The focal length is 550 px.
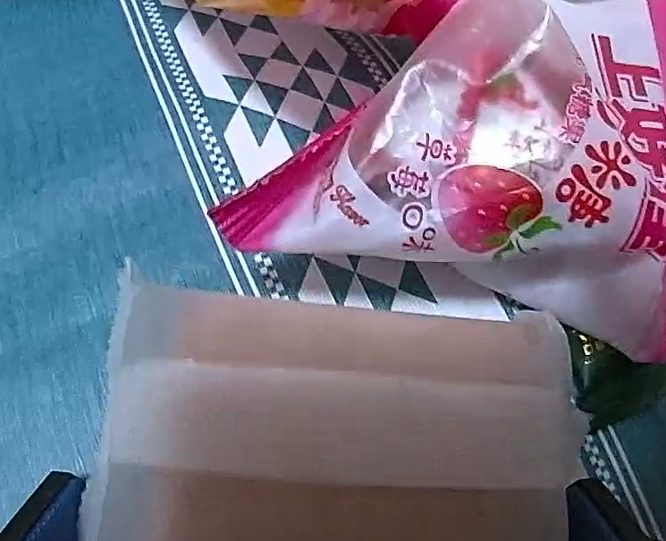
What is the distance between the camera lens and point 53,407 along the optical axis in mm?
105

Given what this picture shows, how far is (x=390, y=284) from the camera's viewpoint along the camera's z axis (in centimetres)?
12.4

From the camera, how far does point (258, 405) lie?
97mm

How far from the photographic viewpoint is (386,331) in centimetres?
10.5

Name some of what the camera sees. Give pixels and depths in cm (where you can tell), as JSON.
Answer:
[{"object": "frosted pink-filled packet", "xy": [328, 484], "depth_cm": 9.2}, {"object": "strawberry candy bag", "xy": [516, 180]}]

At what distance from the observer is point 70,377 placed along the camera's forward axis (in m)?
0.109

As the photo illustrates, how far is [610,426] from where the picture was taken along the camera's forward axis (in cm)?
11.3

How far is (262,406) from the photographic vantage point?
9.7 centimetres

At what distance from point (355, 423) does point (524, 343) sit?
0.127ft

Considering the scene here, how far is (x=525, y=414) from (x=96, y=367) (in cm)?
9.1

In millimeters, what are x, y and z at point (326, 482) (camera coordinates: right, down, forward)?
(-1, 37, 92)

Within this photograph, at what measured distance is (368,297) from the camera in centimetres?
12.2

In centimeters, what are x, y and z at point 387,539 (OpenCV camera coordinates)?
(1.0, 4.7, 8.9)
